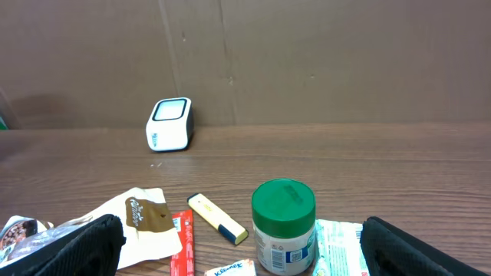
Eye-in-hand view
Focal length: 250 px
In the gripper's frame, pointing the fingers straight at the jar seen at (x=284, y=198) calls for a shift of 41 mm to the right and 90 mm down.
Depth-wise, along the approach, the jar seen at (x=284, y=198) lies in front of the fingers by 132 mm.
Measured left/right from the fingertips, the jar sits 41 mm to the right.
